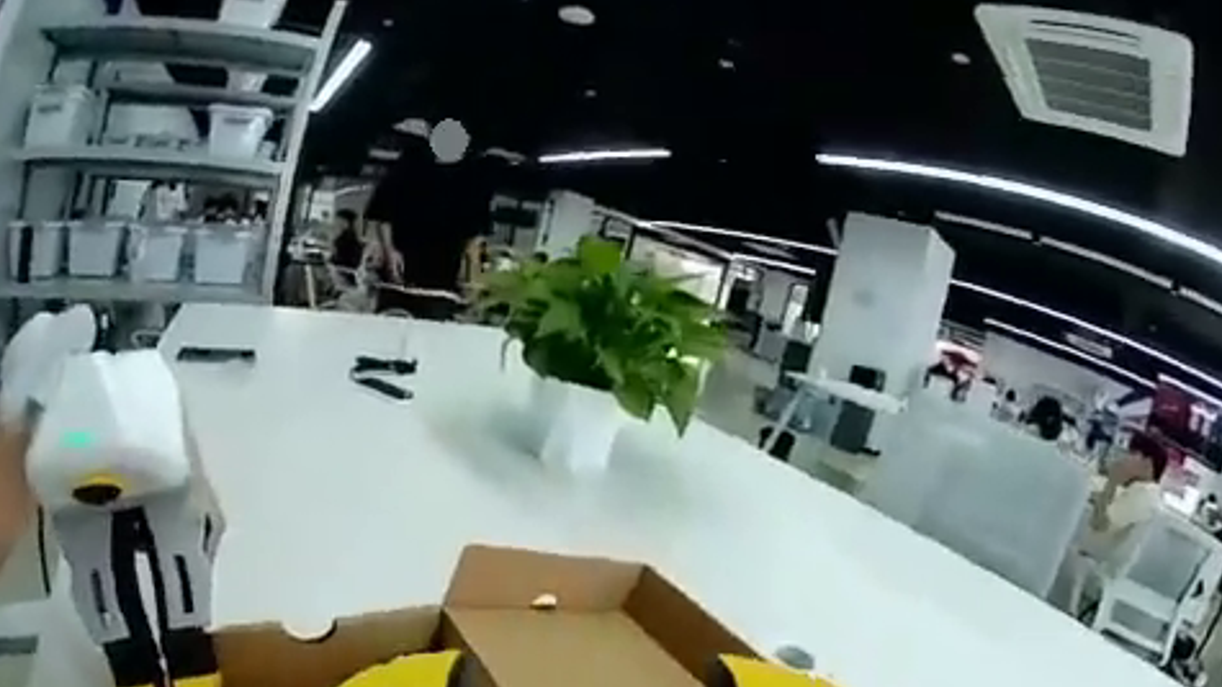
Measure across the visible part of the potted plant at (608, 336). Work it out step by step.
True size ≈ 24.2 cm
Edge pixels: (573, 255), (645, 420)
Size in pixels = sqrt((645 - 573)^2 + (420 - 255)^2) = 180 px
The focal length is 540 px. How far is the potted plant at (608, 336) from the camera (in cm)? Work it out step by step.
Depth = focal length * true size / size in pixels = 540 * 24.2 / 180 = 72.6 cm
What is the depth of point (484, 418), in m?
0.933
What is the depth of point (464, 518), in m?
0.572
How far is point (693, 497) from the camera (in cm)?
78.7
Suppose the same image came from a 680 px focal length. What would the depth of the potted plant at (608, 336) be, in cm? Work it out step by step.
Depth = focal length * true size / size in pixels = 680 * 24.2 / 180 = 91.4 cm
